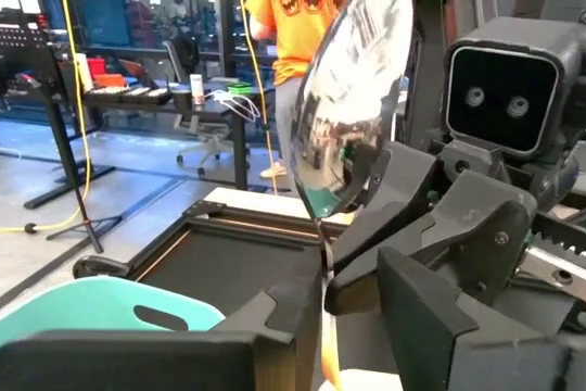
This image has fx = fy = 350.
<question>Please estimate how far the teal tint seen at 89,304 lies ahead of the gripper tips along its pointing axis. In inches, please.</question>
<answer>around 6.9 inches</answer>
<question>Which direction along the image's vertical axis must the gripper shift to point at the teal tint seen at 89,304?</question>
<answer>down</answer>
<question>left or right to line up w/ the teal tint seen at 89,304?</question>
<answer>left</answer>
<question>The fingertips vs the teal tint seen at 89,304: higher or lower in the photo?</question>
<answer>higher</answer>
